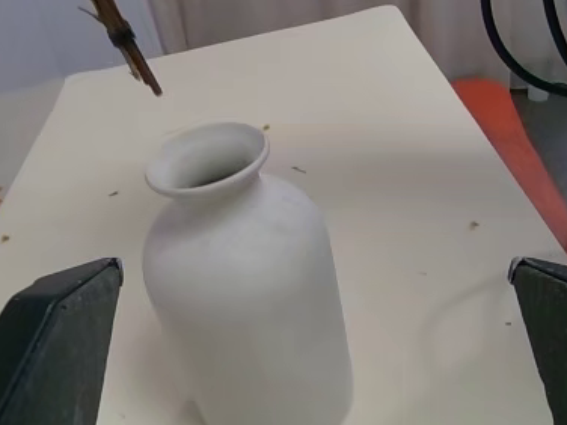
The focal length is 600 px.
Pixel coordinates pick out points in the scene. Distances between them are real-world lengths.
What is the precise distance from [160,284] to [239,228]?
0.037 m

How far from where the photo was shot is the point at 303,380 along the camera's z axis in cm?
23.9

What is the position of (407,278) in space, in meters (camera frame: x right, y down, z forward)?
(0.070, 0.038, 0.341)

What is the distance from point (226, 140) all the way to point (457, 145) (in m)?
0.259

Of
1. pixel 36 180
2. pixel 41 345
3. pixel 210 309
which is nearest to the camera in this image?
pixel 41 345

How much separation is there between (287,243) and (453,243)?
6.80 inches

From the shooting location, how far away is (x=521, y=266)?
10.1cm

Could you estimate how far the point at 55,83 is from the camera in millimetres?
735

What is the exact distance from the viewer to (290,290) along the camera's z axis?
21.6 cm

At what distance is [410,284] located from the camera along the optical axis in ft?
1.103

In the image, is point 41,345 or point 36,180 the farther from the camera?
point 36,180

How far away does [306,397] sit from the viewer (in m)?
0.245

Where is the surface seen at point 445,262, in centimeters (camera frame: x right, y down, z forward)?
(9.2, 2.9, 34.5)

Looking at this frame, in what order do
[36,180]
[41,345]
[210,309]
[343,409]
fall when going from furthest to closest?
[36,180] → [343,409] → [210,309] → [41,345]

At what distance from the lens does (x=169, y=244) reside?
0.700ft

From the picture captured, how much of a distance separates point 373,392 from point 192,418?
0.089m

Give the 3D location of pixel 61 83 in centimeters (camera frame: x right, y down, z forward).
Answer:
(-27.5, -16.0, 73.0)

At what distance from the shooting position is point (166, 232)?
21.6cm

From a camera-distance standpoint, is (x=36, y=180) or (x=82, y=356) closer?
(x=82, y=356)

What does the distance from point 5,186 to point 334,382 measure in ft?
1.322

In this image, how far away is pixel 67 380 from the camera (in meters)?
0.075

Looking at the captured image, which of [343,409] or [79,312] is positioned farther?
[343,409]
